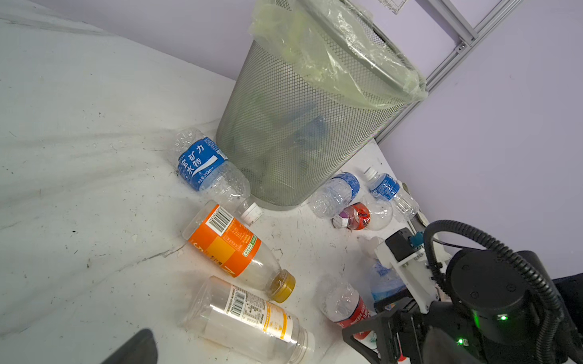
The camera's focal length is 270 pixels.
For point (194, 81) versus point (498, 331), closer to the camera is point (498, 331).
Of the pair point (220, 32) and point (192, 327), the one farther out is point (220, 32).
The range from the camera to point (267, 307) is thirty-one centimetres.
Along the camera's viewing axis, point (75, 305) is twenty-six centimetres out.
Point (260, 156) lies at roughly forty-one centimetres from the camera.
